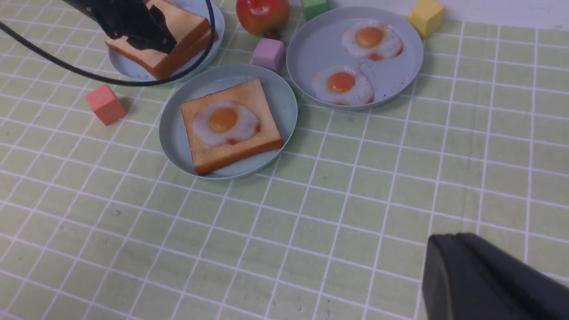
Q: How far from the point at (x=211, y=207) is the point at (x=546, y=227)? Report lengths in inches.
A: 14.6 in
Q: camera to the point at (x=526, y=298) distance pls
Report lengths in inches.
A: 3.3 in
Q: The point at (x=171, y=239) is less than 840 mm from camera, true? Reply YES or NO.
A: YES
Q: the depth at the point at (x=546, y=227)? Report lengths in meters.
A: 0.424 m
